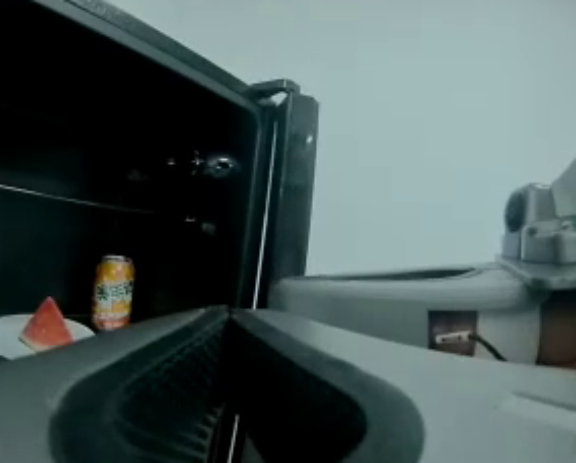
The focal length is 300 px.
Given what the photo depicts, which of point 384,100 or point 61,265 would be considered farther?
point 384,100

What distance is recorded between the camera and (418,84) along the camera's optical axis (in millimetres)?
1103

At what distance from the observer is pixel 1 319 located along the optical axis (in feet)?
1.046

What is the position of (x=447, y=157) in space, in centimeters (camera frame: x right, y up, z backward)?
(61.0, 25.6, -110.6)

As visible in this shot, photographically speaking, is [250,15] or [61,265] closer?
[61,265]

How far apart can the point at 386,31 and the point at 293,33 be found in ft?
1.311

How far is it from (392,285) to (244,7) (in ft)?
4.813

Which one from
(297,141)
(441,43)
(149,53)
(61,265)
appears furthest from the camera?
(441,43)

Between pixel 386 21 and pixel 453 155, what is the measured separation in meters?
0.624

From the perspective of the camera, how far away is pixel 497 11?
1.069m

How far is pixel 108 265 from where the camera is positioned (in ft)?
1.390

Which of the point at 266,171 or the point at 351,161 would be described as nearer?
the point at 266,171

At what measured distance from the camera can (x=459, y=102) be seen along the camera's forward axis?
1095mm

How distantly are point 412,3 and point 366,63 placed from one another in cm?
40.0

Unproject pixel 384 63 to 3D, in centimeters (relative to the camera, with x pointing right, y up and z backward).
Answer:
(41.2, 65.0, -110.9)

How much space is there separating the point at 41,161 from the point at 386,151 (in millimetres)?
1083

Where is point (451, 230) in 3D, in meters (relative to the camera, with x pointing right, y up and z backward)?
(0.602, -0.014, -1.113)

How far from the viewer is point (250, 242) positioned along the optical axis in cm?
36.7

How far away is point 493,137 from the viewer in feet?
3.575

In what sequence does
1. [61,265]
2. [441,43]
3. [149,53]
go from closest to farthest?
[149,53] < [61,265] < [441,43]

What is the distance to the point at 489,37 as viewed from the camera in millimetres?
1076

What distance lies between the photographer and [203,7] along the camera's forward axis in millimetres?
1141

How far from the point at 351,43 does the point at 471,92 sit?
527 mm
